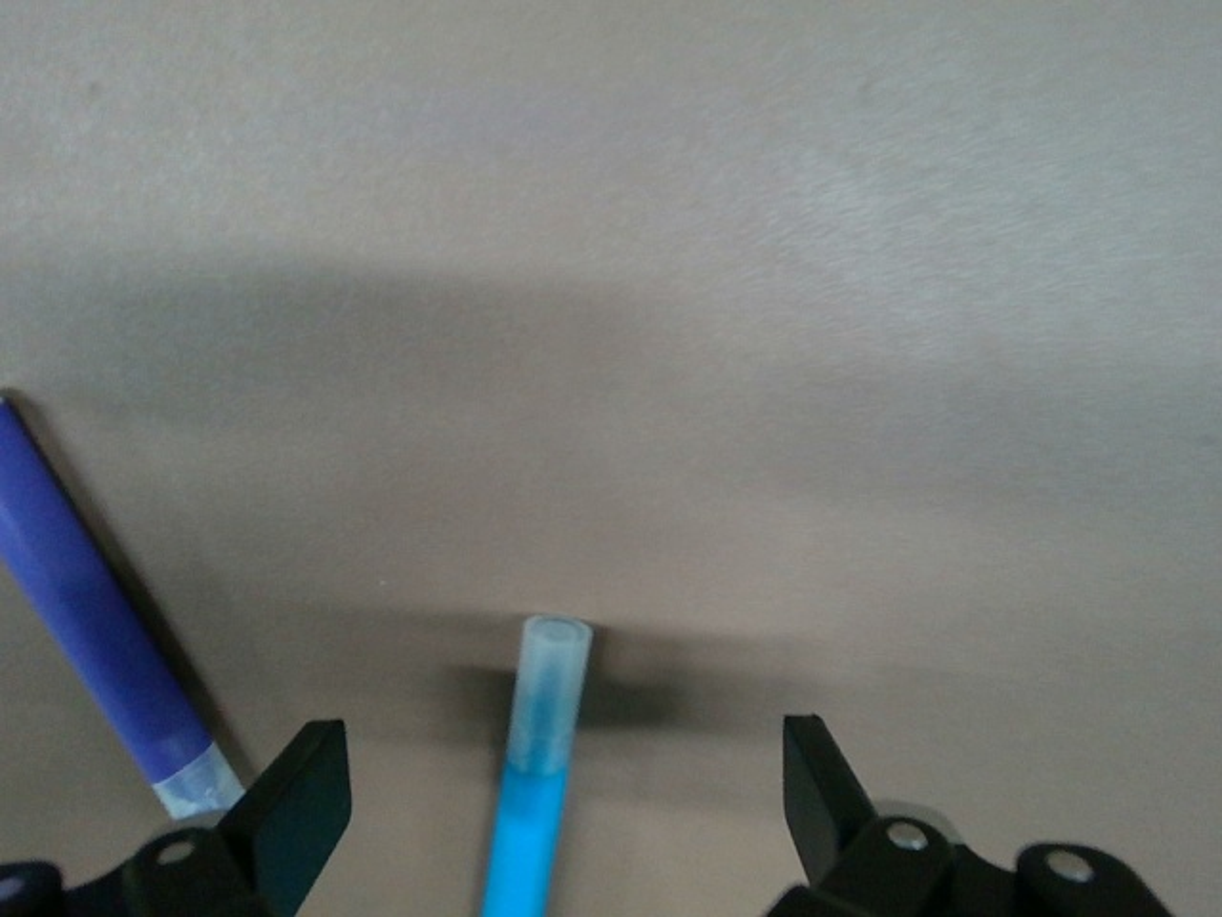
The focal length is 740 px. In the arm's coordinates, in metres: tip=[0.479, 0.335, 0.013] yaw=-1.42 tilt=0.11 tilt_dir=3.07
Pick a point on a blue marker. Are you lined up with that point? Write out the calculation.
Blue marker: pixel (537, 767)
Spot straight below the gripper: (570, 706)
Error right in the picture ~ -0.007 m
Error up in the picture ~ -0.015 m
Picture right, in the arm's axes = (cos(yaw), sin(yaw)) = (cos(-1.42), sin(-1.42)) = (0.150, -0.989)
Picture up, in the arm's axes = (-sin(yaw), cos(yaw)) = (0.989, 0.150)
Move = error right * picture right + error up * picture up = -0.007 * (0.150, -0.989) + (-0.015) * (0.989, 0.150) = (-0.016, 0.005) m
Goal = tip + move = (0.479, 0.335) + (-0.016, 0.005) = (0.463, 0.340) m
Length of the move = sqrt((-0.016)**2 + 0.005**2) = 0.017 m
Lined up (within 0.02 m)? 0.017 < 0.02, so yes
